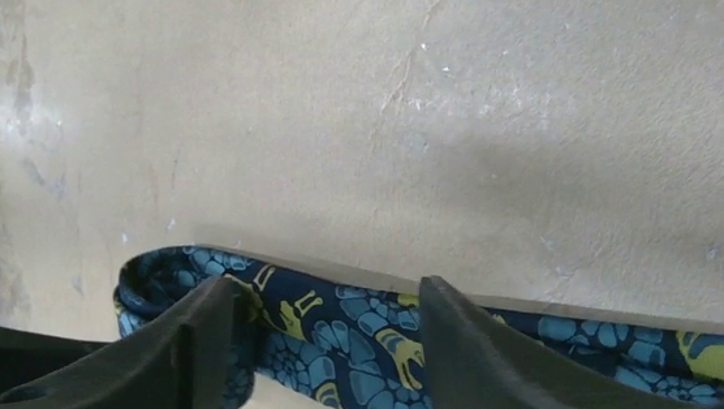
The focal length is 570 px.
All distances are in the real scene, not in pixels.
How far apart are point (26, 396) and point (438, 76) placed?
0.542 feet

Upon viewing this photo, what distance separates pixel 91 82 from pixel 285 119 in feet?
0.54

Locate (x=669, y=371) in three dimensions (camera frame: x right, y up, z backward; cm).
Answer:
(8.9, -4.8, -16.5)

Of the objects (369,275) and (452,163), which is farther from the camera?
(369,275)

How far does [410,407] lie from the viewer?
0.22 meters

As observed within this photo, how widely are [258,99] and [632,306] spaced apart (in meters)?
0.17

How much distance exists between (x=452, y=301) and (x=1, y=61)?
42.7 centimetres

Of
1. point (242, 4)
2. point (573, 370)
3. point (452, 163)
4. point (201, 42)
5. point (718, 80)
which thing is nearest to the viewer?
point (573, 370)

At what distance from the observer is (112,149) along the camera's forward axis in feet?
1.10

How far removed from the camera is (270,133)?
10.04 inches

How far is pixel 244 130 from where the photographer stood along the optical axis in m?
0.27

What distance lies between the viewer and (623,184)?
0.17 metres

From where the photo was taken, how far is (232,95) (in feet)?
0.87

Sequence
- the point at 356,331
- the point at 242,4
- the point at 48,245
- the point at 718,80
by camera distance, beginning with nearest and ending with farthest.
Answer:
the point at 718,80 → the point at 356,331 → the point at 242,4 → the point at 48,245

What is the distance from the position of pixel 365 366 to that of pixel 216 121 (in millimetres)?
137

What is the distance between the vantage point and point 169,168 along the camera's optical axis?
1.001ft

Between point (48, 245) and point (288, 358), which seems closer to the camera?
point (288, 358)

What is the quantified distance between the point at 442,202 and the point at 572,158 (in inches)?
1.91

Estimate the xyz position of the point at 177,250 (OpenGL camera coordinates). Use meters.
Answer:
(-0.098, -0.024, -0.293)

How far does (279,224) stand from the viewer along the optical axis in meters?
0.26

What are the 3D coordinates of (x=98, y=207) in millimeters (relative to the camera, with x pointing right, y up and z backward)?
(-172, -2, -359)

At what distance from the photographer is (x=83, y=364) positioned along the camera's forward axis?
0.09 m

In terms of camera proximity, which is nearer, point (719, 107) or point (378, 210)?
point (719, 107)
